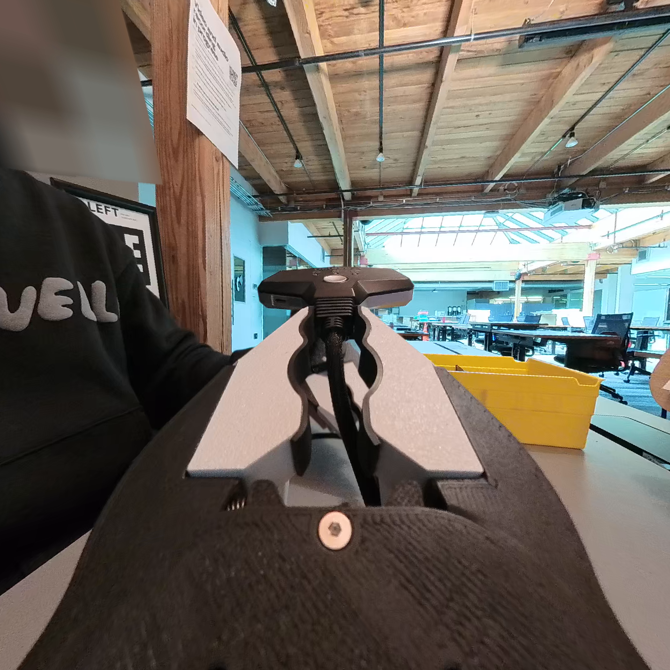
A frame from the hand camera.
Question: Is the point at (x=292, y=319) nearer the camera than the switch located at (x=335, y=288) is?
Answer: Yep

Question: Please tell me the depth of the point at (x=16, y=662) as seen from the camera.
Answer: It's roughly 14.2 cm from the lens.

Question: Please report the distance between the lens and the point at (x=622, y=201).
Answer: 470.5 cm or so.

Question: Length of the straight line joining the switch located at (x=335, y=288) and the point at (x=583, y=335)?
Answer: Estimated: 373.6 cm.

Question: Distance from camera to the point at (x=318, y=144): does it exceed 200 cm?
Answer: Yep

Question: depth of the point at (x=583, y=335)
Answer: Around 288.4 cm.

